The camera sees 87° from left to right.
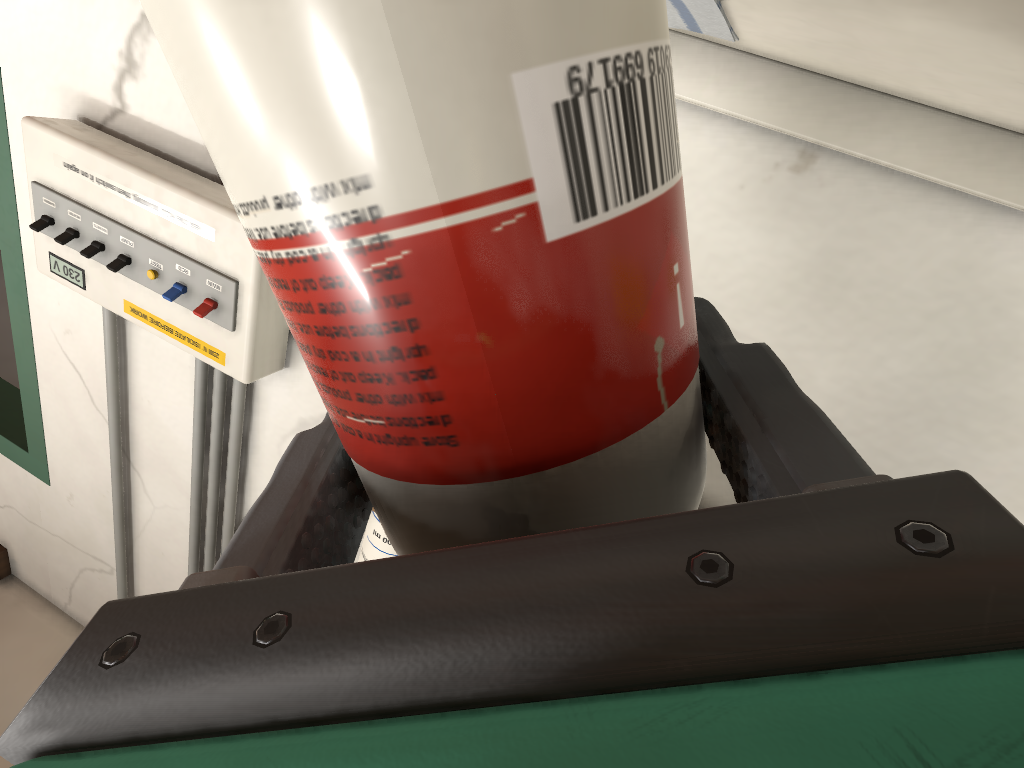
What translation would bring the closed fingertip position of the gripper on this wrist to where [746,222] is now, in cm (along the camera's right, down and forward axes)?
(23.0, -15.5, 38.6)

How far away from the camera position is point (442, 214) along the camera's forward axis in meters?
0.07

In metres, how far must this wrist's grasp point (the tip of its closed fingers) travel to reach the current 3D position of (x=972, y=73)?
0.38

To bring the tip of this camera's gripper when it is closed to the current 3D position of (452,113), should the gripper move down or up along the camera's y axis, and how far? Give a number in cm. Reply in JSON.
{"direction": "up", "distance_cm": 2.7}

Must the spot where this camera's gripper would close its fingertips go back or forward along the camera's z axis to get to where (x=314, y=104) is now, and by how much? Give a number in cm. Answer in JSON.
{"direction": "back", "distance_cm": 8.8}

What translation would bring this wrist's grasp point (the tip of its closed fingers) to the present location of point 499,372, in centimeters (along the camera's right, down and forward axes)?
(-0.6, 0.4, -7.3)

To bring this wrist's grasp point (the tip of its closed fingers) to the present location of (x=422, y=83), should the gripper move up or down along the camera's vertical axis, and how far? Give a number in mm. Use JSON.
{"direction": "up", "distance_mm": 29}

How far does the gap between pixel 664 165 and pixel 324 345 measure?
0.06 m

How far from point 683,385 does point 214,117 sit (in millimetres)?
84

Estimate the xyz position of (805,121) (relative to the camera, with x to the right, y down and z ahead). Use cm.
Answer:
(26.0, -23.3, 47.9)

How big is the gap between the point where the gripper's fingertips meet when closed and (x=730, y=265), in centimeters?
47.6

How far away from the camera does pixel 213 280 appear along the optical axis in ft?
2.36

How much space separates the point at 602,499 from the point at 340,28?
0.08 m

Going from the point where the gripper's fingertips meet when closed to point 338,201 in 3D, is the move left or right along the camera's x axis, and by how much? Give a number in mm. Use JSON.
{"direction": "left", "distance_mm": 26}

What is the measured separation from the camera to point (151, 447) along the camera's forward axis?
3.443ft

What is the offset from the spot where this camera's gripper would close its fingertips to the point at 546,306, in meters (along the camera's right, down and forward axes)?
(0.001, -0.005, -0.076)

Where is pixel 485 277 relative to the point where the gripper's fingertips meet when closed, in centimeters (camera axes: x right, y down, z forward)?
(-0.8, -0.9, -8.0)

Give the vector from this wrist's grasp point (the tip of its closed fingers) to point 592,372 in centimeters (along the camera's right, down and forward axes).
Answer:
(0.8, 0.4, -7.0)

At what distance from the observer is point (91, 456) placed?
114.2 centimetres

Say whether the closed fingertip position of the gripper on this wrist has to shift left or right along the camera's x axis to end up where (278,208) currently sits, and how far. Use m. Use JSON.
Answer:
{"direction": "left", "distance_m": 0.036}
